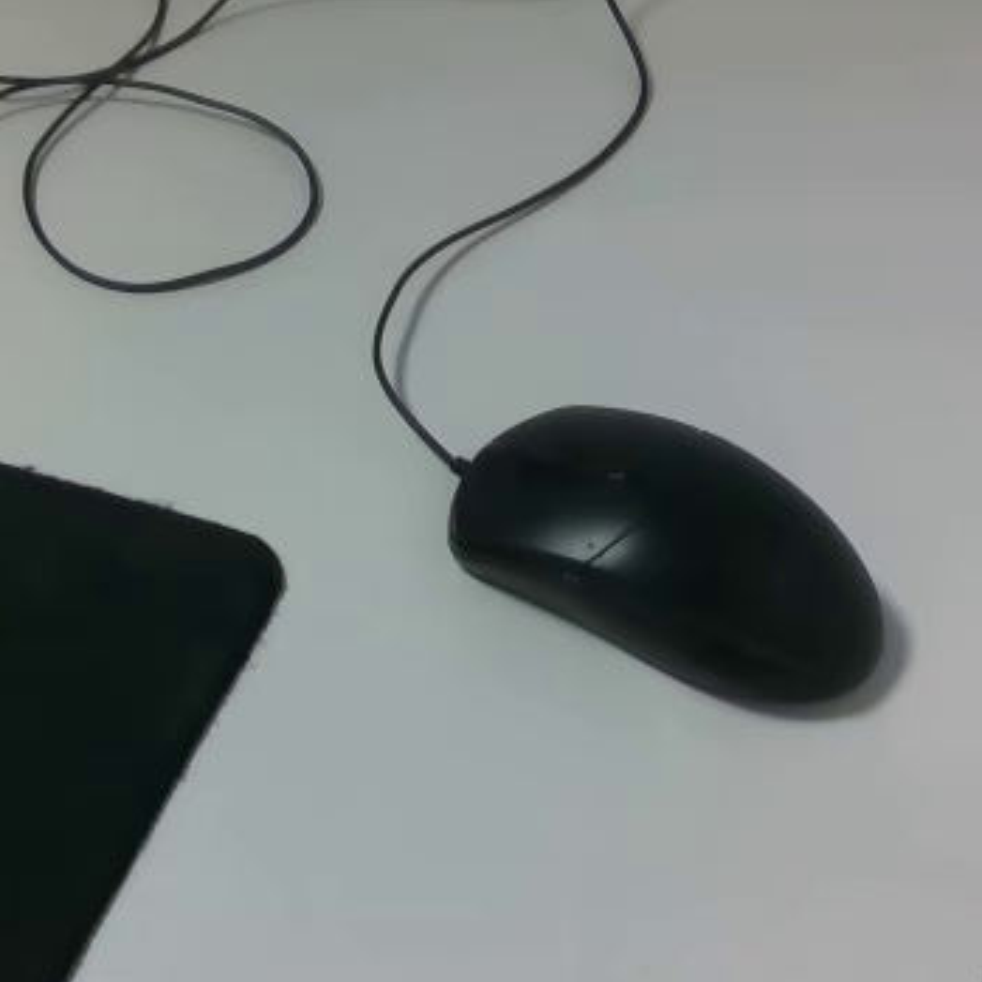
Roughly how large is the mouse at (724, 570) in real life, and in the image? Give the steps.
Physical size ≈ 11.1 cm
Endpoints: (483, 450), (883, 650)
Size in the image = √((883 − 483)² + (650 − 450)²) = 447 px
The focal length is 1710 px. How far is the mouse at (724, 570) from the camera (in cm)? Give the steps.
Depth = focal length × physical size ÷ size in the image = 1710 × 11.1 ÷ 447 = 42.5 cm
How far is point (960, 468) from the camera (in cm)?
46.4
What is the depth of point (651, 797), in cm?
41.0
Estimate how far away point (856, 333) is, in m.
0.50
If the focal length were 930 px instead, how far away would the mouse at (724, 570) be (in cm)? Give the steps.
Depth = focal length × physical size ÷ size in the image = 930 × 11.1 ÷ 447 = 23.1 cm
